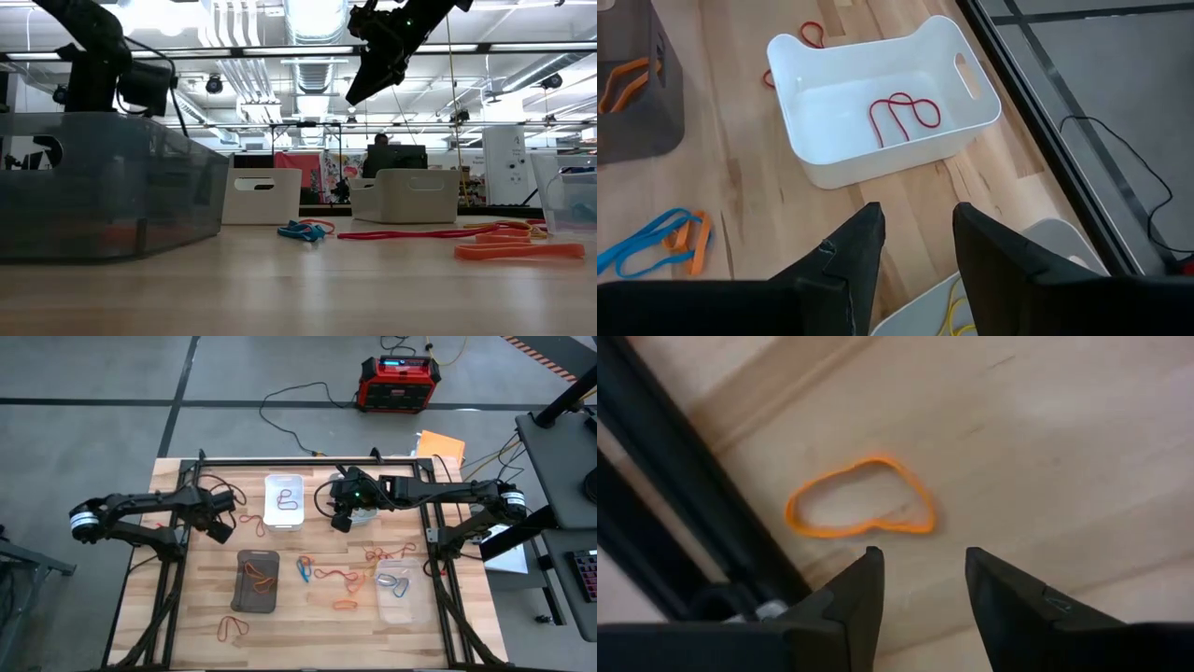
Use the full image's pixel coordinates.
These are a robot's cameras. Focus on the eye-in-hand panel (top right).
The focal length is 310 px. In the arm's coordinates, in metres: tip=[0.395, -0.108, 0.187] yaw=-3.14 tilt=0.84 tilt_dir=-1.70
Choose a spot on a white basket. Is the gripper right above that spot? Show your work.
White basket: pixel (886, 104)
Going straight down, the gripper lands at: (876, 281)
Gap right in the picture: about 0.004 m
Gap up in the picture: about 0.196 m
Picture right, in the arm's axes = (cos(yaw), sin(yaw)) = (cos(-3.14), sin(-3.14)) = (-1.000, -0.002)
Picture up, in the arm's axes = (-sin(yaw), cos(yaw)) = (0.002, -1.000)
Move = gap right * picture right + gap up * picture up = 0.004 * (-1.000, -0.002) + 0.196 * (0.002, -1.000) = (-0.004, -0.196) m
Goal = tip + move = (0.395, -0.108) + (-0.004, -0.196) = (0.391, -0.304) m
Length of the move = sqrt((-0.004)^2 + (-0.196)^2) = 0.196 m
Lined up (within 0.02 m)? 0.196 >= 0.02, so no
